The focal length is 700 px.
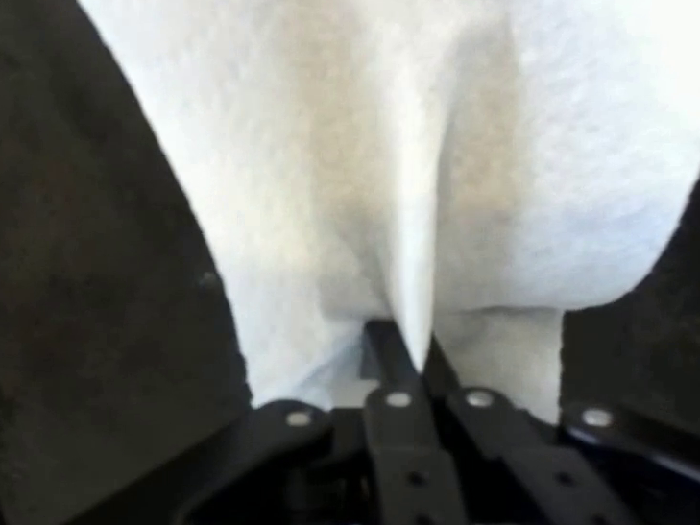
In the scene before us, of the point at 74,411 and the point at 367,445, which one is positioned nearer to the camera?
the point at 367,445

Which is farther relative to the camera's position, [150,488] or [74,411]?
[74,411]

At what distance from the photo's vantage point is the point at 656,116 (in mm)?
149

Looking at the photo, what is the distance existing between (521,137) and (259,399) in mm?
81

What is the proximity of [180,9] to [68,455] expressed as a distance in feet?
0.381

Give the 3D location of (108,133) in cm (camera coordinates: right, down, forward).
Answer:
(-5.3, -2.8, 15.1)

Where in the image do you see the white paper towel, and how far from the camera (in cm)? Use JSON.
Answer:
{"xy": [261, 141], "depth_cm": 14.5}

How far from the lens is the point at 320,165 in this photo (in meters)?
0.147

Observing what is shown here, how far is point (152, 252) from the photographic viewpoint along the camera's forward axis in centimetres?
16.1

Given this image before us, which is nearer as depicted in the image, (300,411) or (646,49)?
(300,411)

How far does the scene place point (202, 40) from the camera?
0.449 ft

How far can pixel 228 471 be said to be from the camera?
0.103m

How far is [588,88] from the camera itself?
147 millimetres

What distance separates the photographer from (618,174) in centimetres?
15.1

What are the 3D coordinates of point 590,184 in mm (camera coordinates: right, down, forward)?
(48, -16, 151)

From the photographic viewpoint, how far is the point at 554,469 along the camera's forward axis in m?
0.102

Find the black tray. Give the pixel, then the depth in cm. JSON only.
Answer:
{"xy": [31, 267], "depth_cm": 15.9}

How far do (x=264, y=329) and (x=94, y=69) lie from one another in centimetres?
6.7

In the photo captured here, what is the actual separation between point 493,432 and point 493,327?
0.050 m
